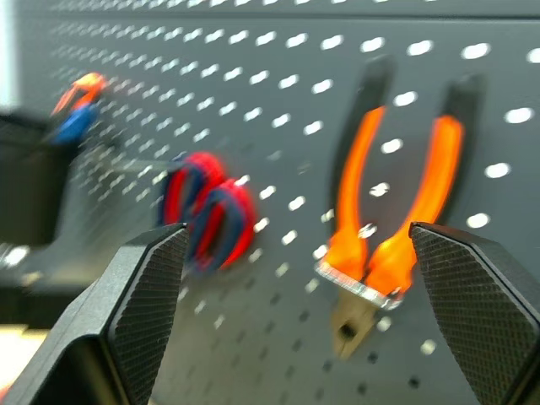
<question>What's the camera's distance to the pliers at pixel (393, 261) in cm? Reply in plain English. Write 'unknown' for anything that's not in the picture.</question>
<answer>Its depth is about 14.5 cm.</answer>
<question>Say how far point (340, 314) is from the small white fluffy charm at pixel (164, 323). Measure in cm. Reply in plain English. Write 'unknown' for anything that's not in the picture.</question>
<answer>unknown</answer>
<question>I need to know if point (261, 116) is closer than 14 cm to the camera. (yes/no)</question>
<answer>No.</answer>
